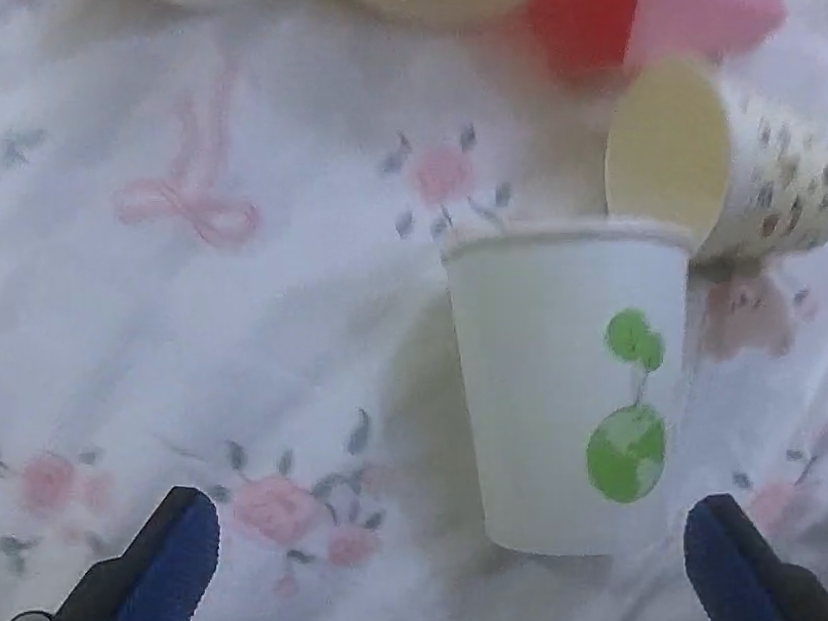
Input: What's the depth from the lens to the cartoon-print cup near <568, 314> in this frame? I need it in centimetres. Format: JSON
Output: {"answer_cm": 14.8}
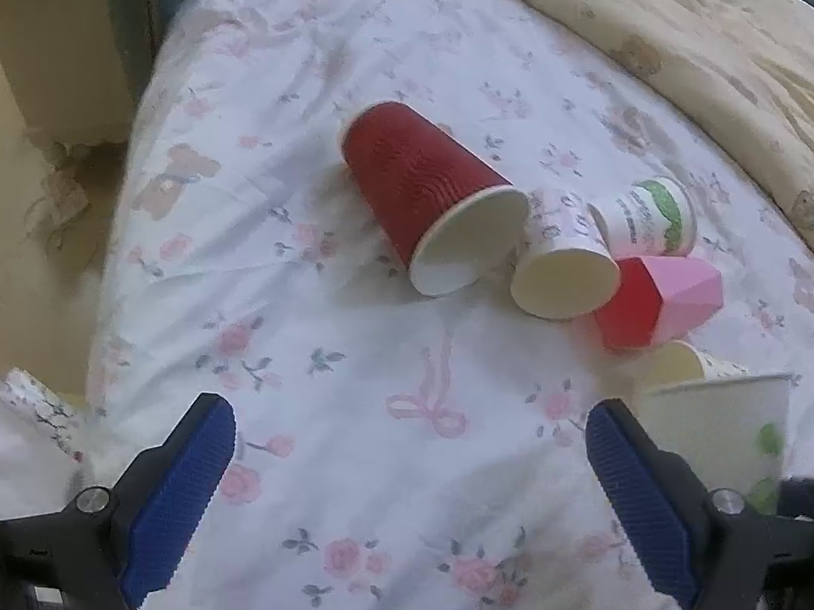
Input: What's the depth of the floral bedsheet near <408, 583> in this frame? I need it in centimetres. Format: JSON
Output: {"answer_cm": 20.0}
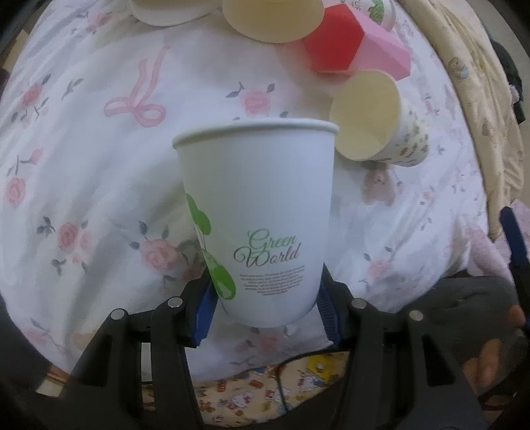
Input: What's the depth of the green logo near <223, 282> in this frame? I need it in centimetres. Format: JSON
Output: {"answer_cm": 8.1}
